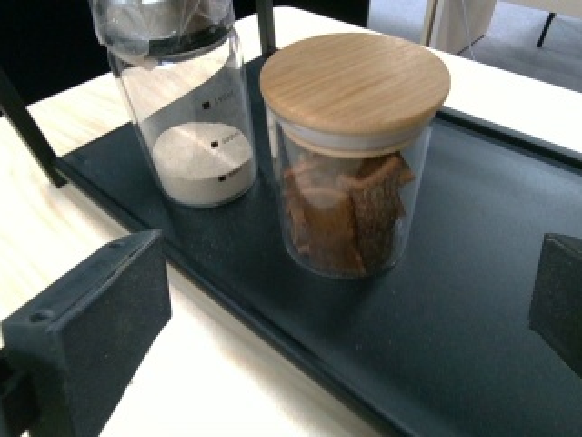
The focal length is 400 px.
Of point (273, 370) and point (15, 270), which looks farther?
point (15, 270)

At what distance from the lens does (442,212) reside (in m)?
0.210

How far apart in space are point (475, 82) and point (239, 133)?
233 millimetres

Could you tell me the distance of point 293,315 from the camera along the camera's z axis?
174mm

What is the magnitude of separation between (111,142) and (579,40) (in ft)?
7.490

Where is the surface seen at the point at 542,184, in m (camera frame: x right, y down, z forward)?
(0.145, -0.019, 0.219)

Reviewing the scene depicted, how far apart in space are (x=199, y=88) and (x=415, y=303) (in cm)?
13.3

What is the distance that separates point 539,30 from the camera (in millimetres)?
1894

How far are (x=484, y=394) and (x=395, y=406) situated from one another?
3.5cm

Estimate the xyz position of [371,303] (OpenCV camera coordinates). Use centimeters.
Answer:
(3.7, 3.8, 17.6)

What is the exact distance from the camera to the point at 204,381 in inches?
6.54

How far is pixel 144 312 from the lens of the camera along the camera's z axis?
7.2 cm

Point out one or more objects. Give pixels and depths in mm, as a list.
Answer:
- cork-lidded jar (350, 155): 130 mm
- sand jar (190, 117): 179 mm

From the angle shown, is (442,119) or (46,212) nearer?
(46,212)

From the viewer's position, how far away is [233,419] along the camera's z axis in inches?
6.10

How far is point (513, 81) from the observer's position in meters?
0.327

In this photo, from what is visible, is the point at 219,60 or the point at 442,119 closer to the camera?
the point at 219,60

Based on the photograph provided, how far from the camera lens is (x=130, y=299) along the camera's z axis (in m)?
0.066
